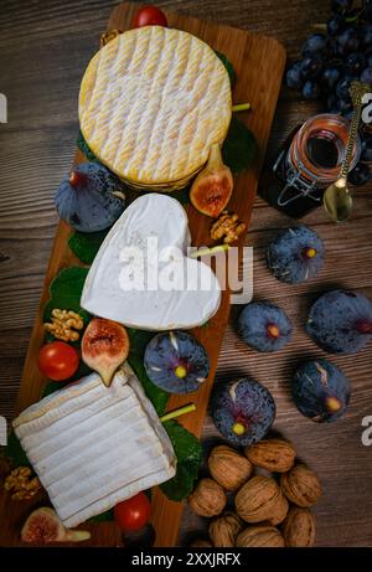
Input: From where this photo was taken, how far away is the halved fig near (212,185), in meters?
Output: 0.55m
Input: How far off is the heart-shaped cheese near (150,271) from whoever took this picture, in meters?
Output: 0.55m
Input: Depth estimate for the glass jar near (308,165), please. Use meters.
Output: 0.52m
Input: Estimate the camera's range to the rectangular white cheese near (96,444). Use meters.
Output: 0.56m
